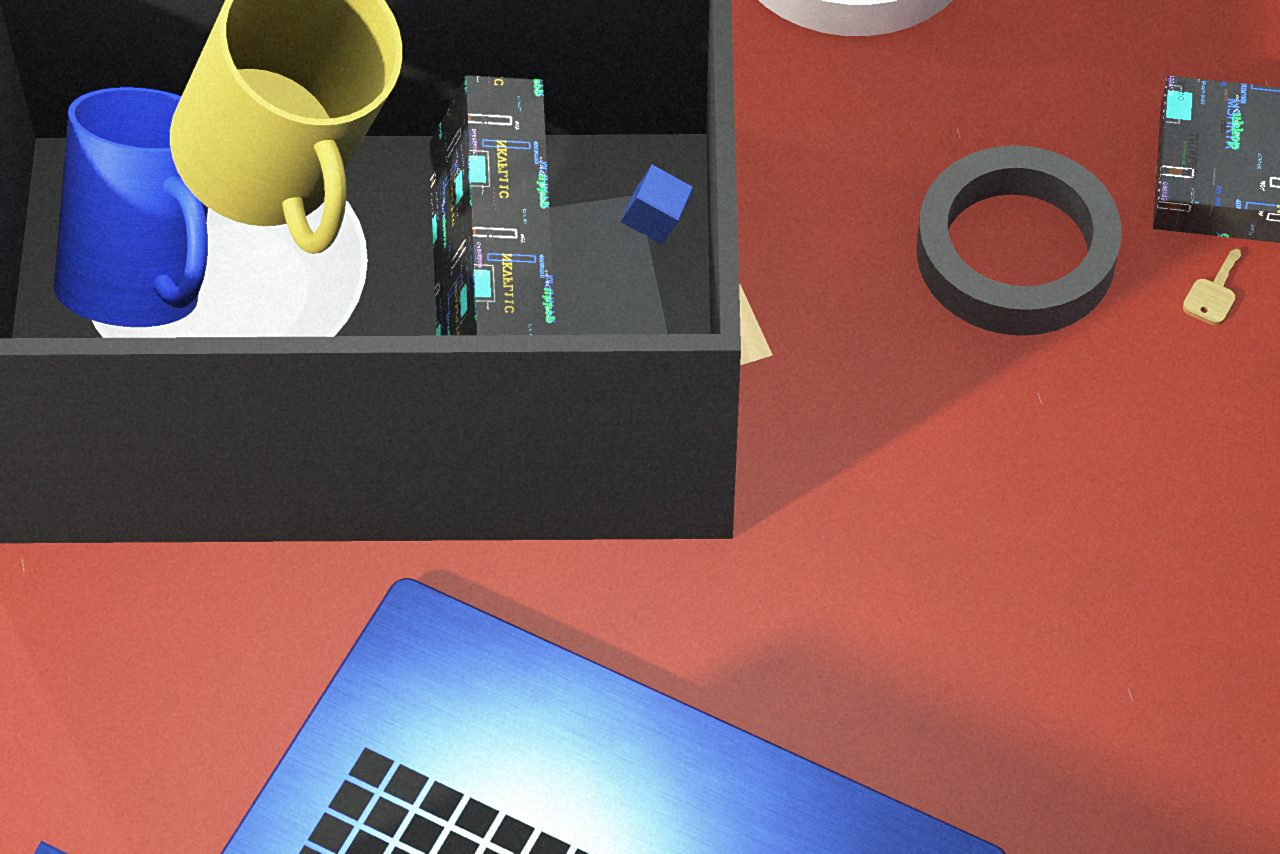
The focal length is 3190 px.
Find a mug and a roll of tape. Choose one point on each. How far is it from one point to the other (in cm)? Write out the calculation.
Mug: pixel (298, 76), depth: about 157.8 cm
Roll of tape: pixel (1033, 181), depth: about 169.2 cm
Offset in the image plane: about 38.0 cm
Depth offset = 169.2 - 157.8 = 11.4 cm
Total distance = sqrt(offset in the image plane^2 + depth offset^2) = sqrt(38.0^2 + 11.4^2) = 39.7 cm
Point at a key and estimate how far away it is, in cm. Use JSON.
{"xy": [1212, 295], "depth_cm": 166.5}
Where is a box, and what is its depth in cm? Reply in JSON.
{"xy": [492, 211], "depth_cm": 155.6}
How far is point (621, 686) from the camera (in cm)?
153.4
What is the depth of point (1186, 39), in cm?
176.1
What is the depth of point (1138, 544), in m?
1.59
